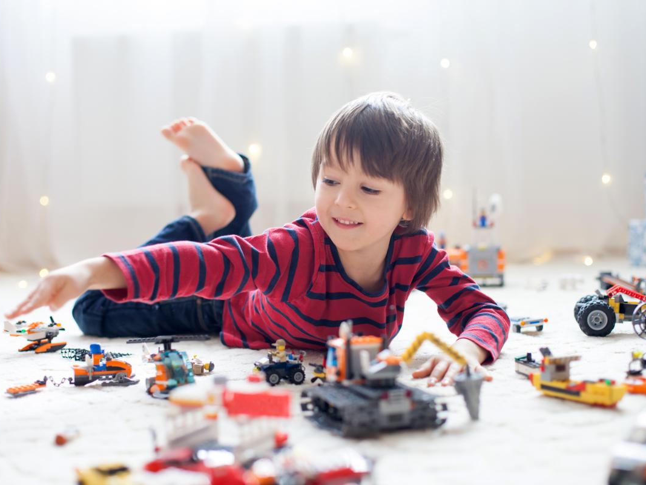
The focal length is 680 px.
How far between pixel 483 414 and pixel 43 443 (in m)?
0.50

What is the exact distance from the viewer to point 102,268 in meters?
0.84

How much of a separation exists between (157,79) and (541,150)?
5.20 ft

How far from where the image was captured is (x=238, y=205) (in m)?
1.64

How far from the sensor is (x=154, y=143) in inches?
108

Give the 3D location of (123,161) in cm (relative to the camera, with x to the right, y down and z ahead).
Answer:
(-80, -32, 273)

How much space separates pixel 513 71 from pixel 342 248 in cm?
194

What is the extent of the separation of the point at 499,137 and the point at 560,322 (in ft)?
4.70

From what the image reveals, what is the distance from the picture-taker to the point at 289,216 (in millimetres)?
2721

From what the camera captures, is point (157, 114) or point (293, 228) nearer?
point (293, 228)

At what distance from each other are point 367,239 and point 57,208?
200 cm

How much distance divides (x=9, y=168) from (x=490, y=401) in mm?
2433

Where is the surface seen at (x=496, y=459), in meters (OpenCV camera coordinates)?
(0.17, 0.21, 0.67)

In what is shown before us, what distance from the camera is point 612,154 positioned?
9.22 feet

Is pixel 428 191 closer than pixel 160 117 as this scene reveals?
Yes

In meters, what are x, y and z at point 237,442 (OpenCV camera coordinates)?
(-0.09, 0.21, 0.70)

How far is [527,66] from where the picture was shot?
2768 millimetres

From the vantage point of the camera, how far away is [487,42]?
271 cm

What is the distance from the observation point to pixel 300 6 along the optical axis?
269 cm

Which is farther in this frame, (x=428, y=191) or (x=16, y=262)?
(x=16, y=262)

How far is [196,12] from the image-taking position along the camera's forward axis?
2688 millimetres
